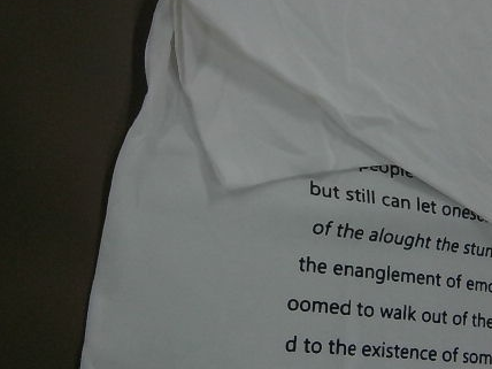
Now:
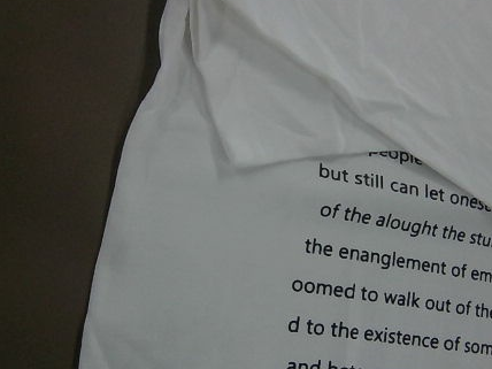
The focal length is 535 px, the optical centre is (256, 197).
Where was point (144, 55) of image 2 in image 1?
[130, 82]
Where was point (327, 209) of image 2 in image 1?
[319, 227]
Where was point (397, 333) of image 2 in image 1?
[394, 348]
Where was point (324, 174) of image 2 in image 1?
[315, 191]
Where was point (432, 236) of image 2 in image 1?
[426, 248]
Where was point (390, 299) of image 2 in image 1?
[386, 313]
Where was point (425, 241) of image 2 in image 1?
[419, 254]
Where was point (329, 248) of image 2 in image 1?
[323, 266]
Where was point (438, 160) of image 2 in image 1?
[429, 172]
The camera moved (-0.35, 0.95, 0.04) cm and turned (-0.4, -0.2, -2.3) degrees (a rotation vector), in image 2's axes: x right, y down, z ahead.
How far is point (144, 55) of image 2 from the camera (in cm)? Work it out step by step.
In image 1: (130, 82)
Lens distortion: small
With the camera's turn undone = (130, 82) rotated by (0.4, 0.2, 2.3) degrees = (137, 73)
Parallax in y = 73 - 55 = 18 px
Pixels from centre = 73 - 197 = -124 px
Depth = (focal length * move down - pixels from centre * move ahead) / parallax = (535 * 0.95 - (-124) * 0.04) / 18 = (508.25 - (-4.96)) / 18 = 513.21 / 18 = 28.5 cm
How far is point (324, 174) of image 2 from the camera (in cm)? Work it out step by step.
In image 1: (315, 191)
Lens distortion: small
With the camera's turn undone = (315, 191) rotated by (0.4, 0.2, 2.3) degrees = (317, 190)
Parallax in y = 190 - 174 = 16 px
Pixels from centre = 190 - 197 = -7 px
Depth = (focal length * move down - pixels from centre * move ahead) / parallax = (535 * 0.95 - (-7) * 0.04) / 16 = (508.25 - (-0.28)) / 16 = 508.53 / 16 = 31.8 cm
